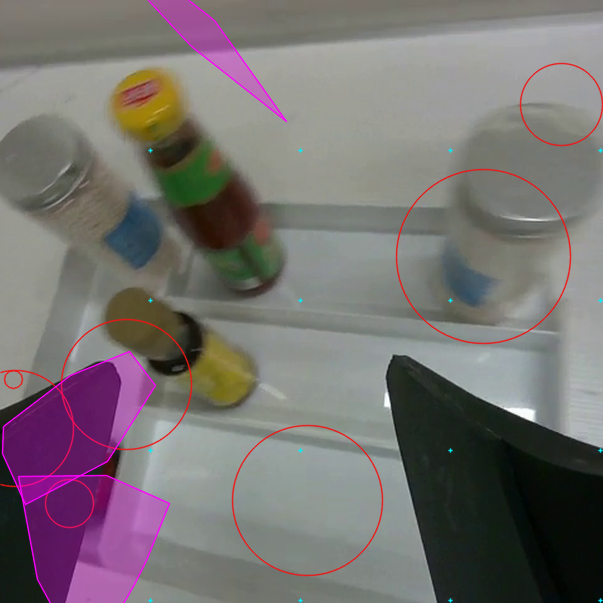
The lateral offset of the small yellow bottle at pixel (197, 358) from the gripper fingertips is 32 mm to the left.
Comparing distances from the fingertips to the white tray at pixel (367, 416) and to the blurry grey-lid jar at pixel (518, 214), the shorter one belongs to the blurry grey-lid jar.
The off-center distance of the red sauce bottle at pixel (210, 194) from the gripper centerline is 25 mm to the left.
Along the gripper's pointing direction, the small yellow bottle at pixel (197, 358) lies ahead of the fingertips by 68 mm.
